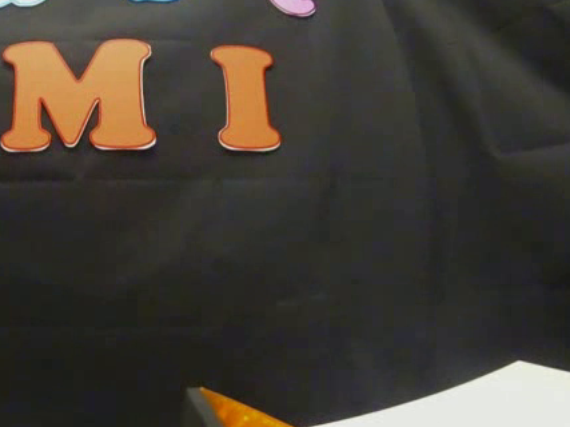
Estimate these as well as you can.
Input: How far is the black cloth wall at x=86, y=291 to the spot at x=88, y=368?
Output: Best guess: 25.7 cm.
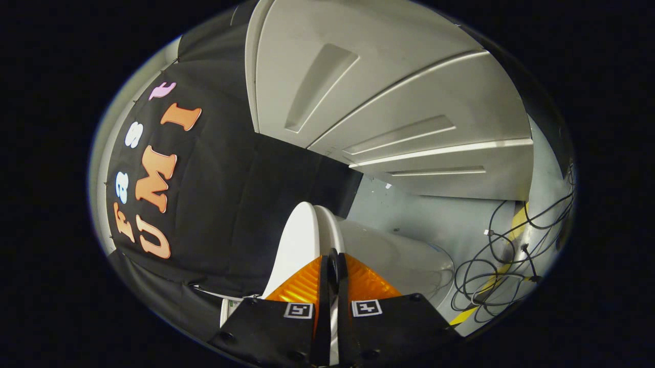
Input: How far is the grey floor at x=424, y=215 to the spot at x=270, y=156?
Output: Best guess: 91.7 cm.
